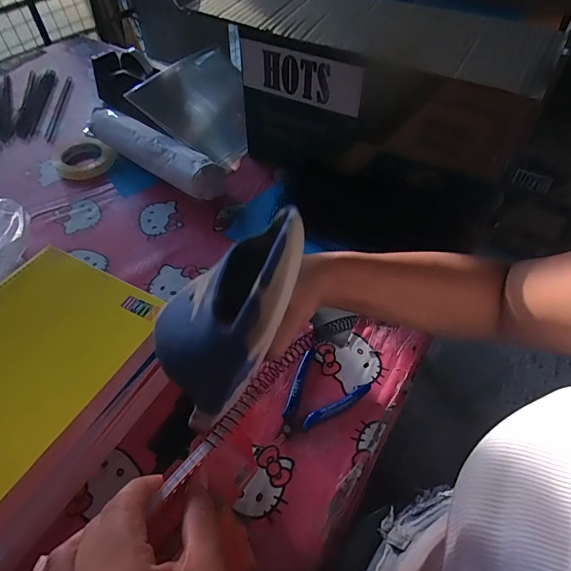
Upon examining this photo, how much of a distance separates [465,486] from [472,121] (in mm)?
504

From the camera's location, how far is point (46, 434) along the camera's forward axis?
1.244ft

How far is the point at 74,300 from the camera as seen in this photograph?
453mm

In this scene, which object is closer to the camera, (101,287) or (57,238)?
(101,287)

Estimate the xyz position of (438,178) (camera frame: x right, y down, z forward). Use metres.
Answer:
(0.239, -0.167, 0.641)

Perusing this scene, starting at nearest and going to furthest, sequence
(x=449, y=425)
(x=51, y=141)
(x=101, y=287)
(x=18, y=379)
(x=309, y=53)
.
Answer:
(x=18, y=379)
(x=101, y=287)
(x=309, y=53)
(x=51, y=141)
(x=449, y=425)

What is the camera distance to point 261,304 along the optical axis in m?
0.183

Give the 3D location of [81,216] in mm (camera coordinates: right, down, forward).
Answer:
(-348, -118, 702)

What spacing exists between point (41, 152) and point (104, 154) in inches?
5.40

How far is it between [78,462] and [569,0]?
3.326 ft

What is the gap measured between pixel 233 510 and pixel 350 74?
1.885 feet

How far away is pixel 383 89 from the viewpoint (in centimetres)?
57.7

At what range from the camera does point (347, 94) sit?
612 millimetres

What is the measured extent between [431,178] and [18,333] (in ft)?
1.949

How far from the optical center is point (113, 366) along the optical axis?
41.9 centimetres

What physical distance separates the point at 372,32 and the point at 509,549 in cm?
57.8

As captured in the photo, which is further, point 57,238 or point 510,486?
point 57,238

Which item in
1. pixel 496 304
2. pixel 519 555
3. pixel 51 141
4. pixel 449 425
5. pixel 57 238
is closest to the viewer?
pixel 519 555

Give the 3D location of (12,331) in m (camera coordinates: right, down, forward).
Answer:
(-0.284, 0.047, 0.427)

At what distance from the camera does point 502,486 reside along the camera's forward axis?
18.9 centimetres

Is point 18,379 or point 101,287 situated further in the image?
point 101,287

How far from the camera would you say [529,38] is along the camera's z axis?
0.453 m

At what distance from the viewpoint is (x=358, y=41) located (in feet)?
1.828
